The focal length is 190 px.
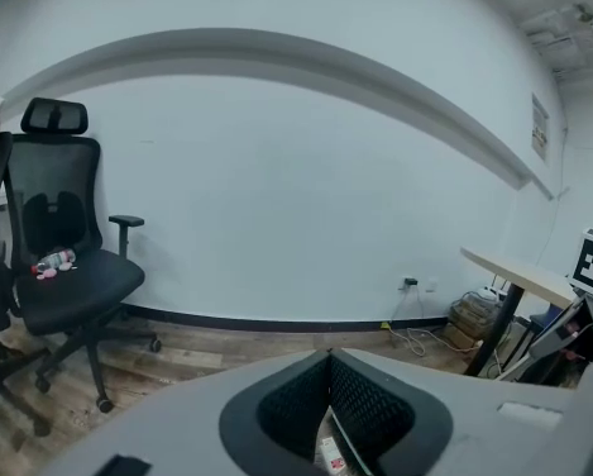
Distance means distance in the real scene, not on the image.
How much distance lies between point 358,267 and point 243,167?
789 millimetres

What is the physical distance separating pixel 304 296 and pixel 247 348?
0.423 m

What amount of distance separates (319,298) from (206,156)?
0.932m

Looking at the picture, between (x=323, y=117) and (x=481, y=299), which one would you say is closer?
(x=323, y=117)

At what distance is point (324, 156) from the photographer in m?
0.870

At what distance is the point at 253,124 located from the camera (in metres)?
0.815

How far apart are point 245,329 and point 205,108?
1168 millimetres

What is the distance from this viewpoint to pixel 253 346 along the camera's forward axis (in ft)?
3.159

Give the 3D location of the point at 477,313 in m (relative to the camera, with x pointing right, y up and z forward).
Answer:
(1.304, -0.544, 0.956)

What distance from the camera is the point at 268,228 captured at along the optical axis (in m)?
0.938

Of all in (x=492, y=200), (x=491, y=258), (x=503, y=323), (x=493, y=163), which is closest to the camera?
(x=491, y=258)

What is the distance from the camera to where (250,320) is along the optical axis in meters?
1.057

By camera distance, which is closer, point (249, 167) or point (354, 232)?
point (249, 167)

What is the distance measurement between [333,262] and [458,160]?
1039mm

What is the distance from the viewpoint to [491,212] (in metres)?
1.026

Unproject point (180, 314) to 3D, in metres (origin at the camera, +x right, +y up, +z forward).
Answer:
(-0.691, -0.428, 1.012)

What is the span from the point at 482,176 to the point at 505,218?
0.545 metres

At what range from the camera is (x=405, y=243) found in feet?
3.344

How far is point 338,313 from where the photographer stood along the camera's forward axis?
3.642 feet

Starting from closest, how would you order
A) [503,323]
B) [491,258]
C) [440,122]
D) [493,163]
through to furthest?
[491,258]
[503,323]
[440,122]
[493,163]

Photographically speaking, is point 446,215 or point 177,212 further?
point 446,215

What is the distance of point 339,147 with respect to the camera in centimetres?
86.3

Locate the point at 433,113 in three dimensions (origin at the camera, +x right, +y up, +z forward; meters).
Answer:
(0.754, 0.751, 0.836)
